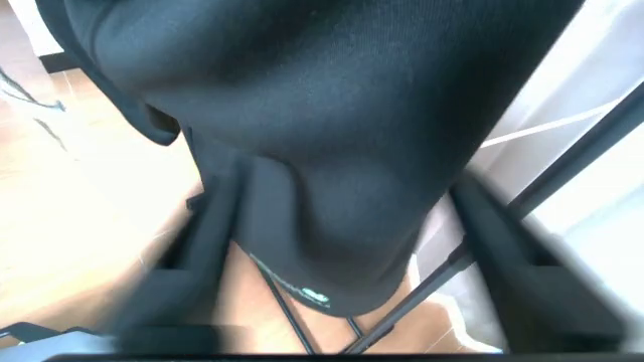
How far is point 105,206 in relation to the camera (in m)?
1.14

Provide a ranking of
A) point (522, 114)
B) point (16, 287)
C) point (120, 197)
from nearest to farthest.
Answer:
1. point (522, 114)
2. point (16, 287)
3. point (120, 197)

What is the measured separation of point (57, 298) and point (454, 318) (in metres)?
1.30

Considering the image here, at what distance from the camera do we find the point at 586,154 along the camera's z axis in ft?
0.83

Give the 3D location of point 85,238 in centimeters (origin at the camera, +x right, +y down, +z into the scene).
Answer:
(-78.7, 19.2, 105.5)

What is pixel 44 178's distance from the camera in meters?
1.15

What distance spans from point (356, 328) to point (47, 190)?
46.77 inches

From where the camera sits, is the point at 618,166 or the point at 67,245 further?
the point at 67,245

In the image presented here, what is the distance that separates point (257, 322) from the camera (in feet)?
3.44

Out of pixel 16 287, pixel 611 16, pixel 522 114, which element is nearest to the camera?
pixel 611 16

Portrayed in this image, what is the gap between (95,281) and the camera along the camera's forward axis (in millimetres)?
988

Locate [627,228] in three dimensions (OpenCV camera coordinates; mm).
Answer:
(595, 92, 613)

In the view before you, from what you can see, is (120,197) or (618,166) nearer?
(618,166)

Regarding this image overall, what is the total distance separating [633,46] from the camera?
499 mm

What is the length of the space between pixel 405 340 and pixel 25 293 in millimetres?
1187

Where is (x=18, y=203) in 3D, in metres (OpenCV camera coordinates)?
(-1.029, 0.076, 1.071)

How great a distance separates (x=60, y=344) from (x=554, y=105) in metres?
1.16

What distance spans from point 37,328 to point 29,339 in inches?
0.95

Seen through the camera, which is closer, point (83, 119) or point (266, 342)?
point (266, 342)

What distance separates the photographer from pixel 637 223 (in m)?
0.60

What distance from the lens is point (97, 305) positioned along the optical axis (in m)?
0.95

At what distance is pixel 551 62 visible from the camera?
1.968ft

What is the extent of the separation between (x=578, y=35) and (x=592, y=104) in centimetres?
12.4
